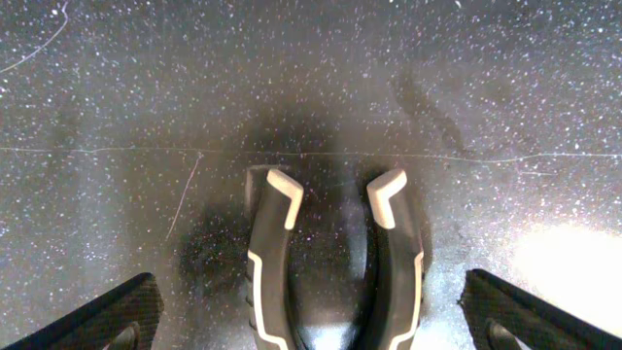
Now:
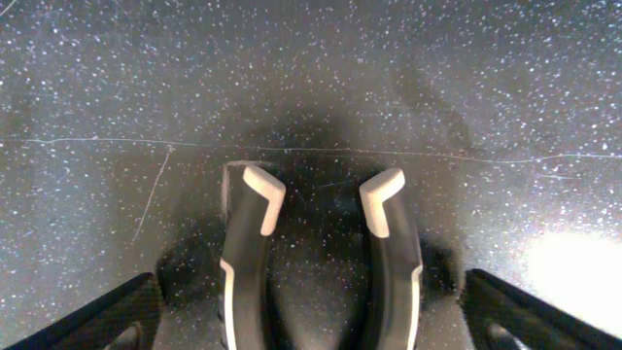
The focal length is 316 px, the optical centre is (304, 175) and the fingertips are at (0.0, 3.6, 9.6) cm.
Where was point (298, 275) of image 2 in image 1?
[313, 265]
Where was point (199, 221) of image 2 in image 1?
[226, 219]
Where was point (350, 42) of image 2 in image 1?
[356, 59]
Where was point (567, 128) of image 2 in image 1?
[544, 131]
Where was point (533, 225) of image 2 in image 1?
[517, 215]
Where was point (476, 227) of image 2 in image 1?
[469, 218]
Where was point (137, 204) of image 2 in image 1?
[170, 205]
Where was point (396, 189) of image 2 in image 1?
[399, 186]
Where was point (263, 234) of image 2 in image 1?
[287, 228]
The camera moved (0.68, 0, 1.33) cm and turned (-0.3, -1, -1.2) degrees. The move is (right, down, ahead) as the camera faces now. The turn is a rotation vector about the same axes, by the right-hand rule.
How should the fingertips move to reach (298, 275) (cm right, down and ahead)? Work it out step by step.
In image 1: (313, 265)
Lens distortion: small
Without the rotation = (313, 265) rotated by (0.3, 1, 1.2) degrees = (317, 263)
Parallax in x = 317 − 298 = 19 px
Pixels from centre = 317 − 304 = 13 px
Depth = (focal length × move right − pixels from centre × move ahead) ÷ parallax = (316 × 0.68 − 13 × 1.33) ÷ 19 = (214.88 − 17.29) ÷ 19 = 197.59 ÷ 19 = 10.4 cm
Right of the camera = (x − centre x) × depth ÷ focal length = (298 − 304) × 10.4 ÷ 316 = -0.2 cm
Down from the camera = (y − centre y) × depth ÷ focal length = (275 − 175) × 10.4 ÷ 316 = 3.3 cm
From the fingertips = (right, down, depth) − fingertips = (-0.2, 3.3, 10.4) − (0.0, 3.6, 9.6) = (-0.2, -0.3, 0.8) cm
Would closing now pinch that exact spot? maybe
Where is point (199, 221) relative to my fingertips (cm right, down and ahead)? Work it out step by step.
In image 1: (226, 219)
Lens distortion: small
Without the rotation = (226, 219) rotated by (0.3, 1, 1.2) degrees = (231, 216)
Parallax in x = 231 − 199 = 32 px
Pixels from centre = 231 − 304 = -73 px
Depth = (focal length × move right − pixels from centre × move ahead) ÷ parallax = (316 × 0.68 − (-73) × 1.33) ÷ 32 = (214.88 − (-97.09)) ÷ 32 = 311.97 ÷ 32 = 9.7 cm
Right of the camera = (x − centre x) × depth ÷ focal length = (199 − 304) × 9.7 ÷ 316 = -3.2 cm
Down from the camera = (y − centre y) × depth ÷ focal length = (221 − 175) × 9.7 ÷ 316 = 1.4 cm
From the fingertips = (right, down, depth) − fingertips = (-3.2, 1.4, 9.7) − (0.0, 3.6, 9.6) = (-3.2, -2.2, 0.1) cm
Would closing now pinch that exact spot? no
